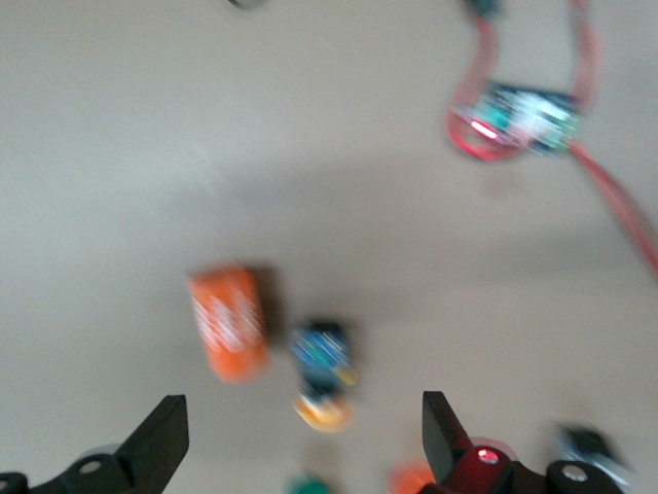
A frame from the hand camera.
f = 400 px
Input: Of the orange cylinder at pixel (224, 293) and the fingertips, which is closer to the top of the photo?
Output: The orange cylinder at pixel (224, 293).
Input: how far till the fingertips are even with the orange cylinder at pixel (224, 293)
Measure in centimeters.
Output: Approximately 13.2 centimeters.
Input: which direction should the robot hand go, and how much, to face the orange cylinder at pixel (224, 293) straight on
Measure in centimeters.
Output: Left: 6.9 centimeters and up: 2.0 centimeters.
